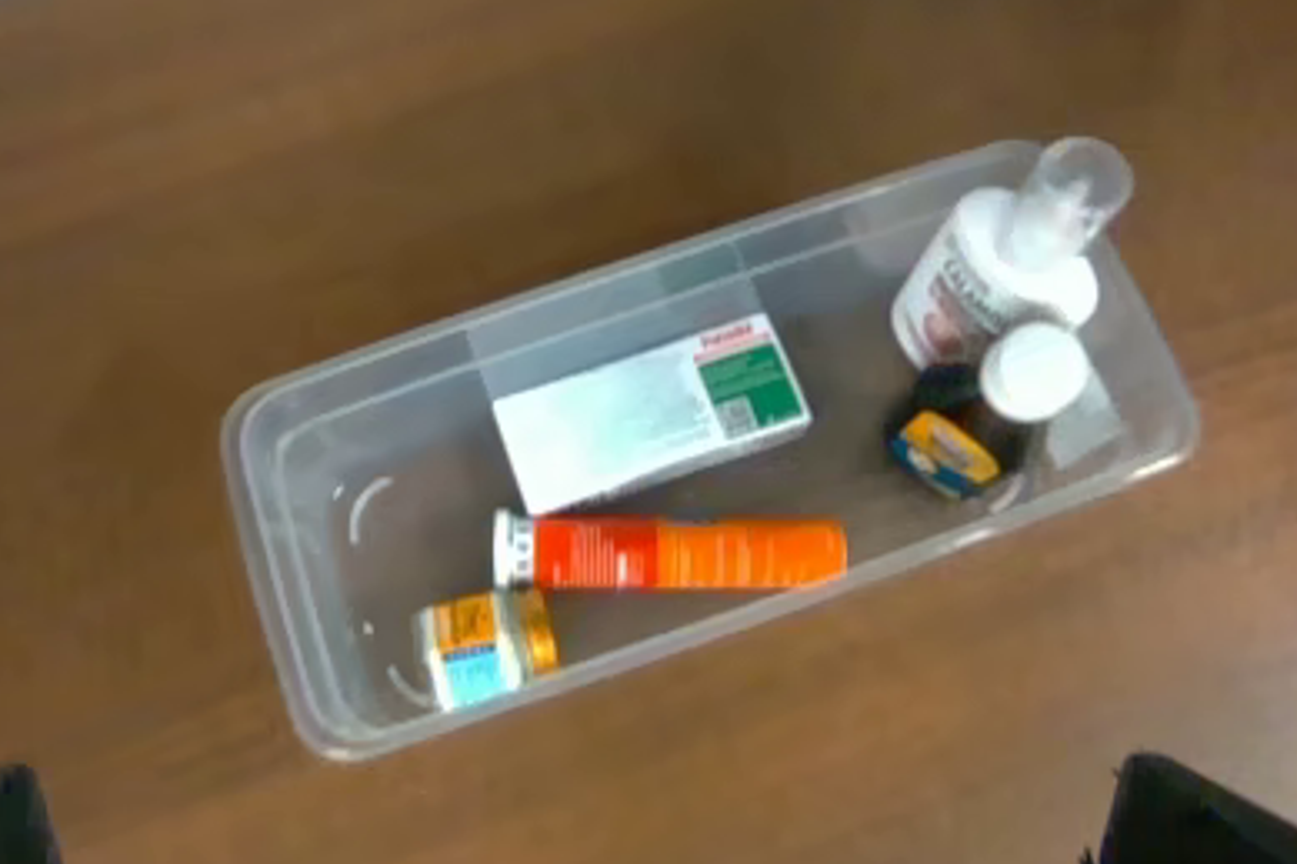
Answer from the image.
Prompt: How wide is the white cap @ (1035,368) from the gripper's point of view? Round it. Tell me briefly.
Response: roughly 4 cm

Prompt: Which of these is closer to the viewer: the small orange-and-white tube or the white cap @ (1035,368)? Tell me briefly.
Response: Closer: the white cap

Prompt: Distance from the white cap @ (1035,368) to the small orange-and-white tube @ (555,552)? Round it. Tell me briefly.
Response: Around 19 cm, point to point.

